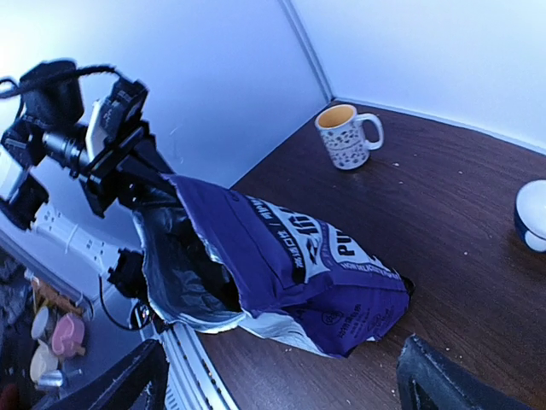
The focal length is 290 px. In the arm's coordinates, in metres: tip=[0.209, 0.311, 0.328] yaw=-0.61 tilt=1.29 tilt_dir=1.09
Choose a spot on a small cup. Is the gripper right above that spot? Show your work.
Small cup: at (530, 213)
Spot straight below the gripper: below the image
Error right in the image ≈ 0.282 m
Error up in the image ≈ 0.186 m
Image right, in the arm's axes = (cos(yaw), sin(yaw)) = (cos(-0.61), sin(-0.61)) = (0.820, -0.573)
Image up, in the arm's axes = (-sin(yaw), cos(yaw)) = (0.573, 0.820)
Move = error right × image right + error up × image up = 0.282 × (0.820, -0.573) + 0.186 × (0.573, 0.820) = (0.338, -0.009) m
Target = tip + move = (0.209, 0.311) + (0.338, -0.009) = (0.547, 0.302) m
Distance to move = √(0.338² + (-0.009)²) = 0.338 m
Lined up (within 0.02 m)? 0.338 ≥ 0.02, so no
